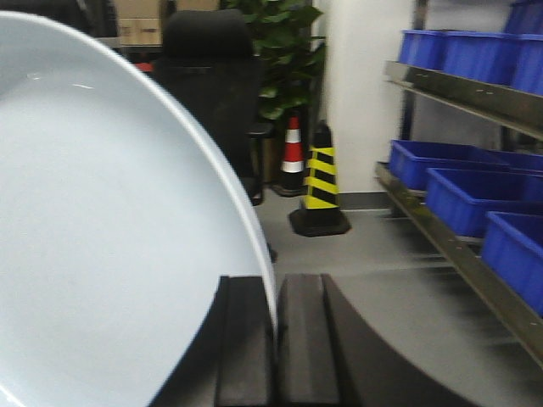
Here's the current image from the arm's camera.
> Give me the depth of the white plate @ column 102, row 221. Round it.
0.15 m
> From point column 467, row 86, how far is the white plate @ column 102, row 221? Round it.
1.55 m
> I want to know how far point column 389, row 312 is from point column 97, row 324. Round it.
1.68 m
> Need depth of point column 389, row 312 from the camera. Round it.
1.69 m
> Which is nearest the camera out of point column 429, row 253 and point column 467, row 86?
Point column 467, row 86
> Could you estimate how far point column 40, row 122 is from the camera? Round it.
0.16 m
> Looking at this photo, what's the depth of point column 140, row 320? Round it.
0.15 m
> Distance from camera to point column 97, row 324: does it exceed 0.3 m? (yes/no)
No
